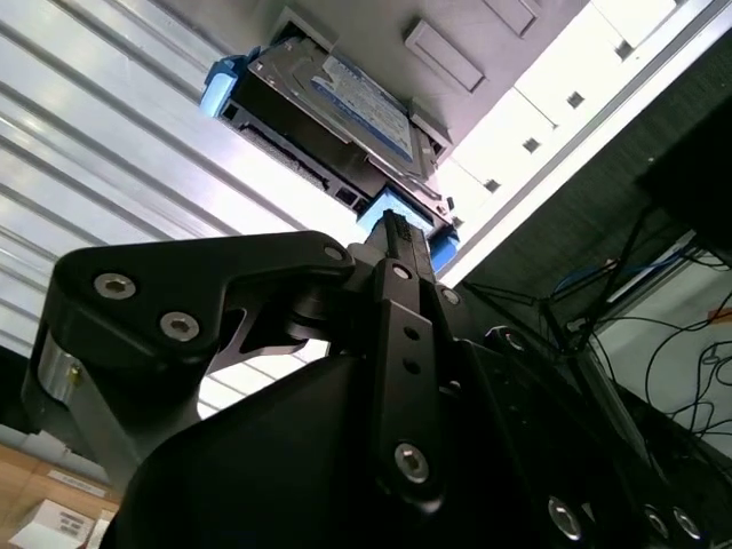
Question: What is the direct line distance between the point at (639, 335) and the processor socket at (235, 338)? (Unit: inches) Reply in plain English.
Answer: I don't see any processor socket in this image.

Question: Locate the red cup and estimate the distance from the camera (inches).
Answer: I don't see the red cup anywhere in the frame.

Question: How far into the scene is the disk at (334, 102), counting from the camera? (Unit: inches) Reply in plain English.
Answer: 7.8 in from the camera.

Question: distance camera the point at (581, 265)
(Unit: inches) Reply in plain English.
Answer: Roughly 50.6 in from the viewpoint.

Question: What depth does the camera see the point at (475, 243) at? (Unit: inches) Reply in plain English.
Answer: Approximately 14.6 in.

